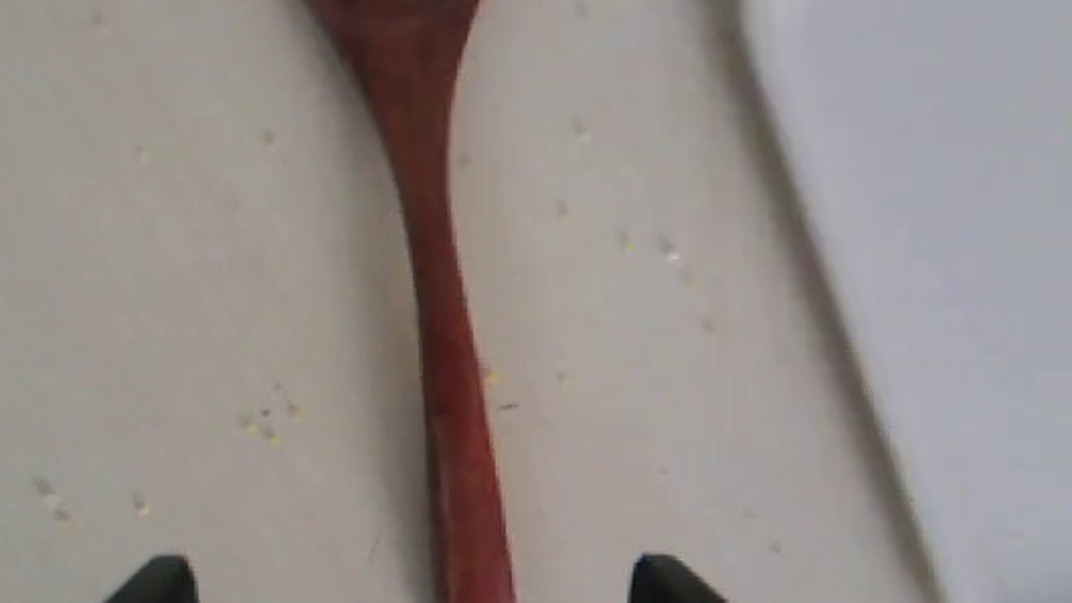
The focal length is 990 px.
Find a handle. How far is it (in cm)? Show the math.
Location: (472, 551)
Opposite edges: (426, 419), (486, 413)
Size in the image = sqrt((486 - 426)^2 + (419 - 413)^2) = 60 px
True size: about 1.1 cm
Distance = focal length * true size / size in the image = 990 * 1.1 / 60 = 18.1 cm
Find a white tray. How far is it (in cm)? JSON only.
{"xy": [913, 39], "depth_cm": 19.9}
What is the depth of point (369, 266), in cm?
18.5
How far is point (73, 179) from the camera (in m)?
0.173
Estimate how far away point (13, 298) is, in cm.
17.4
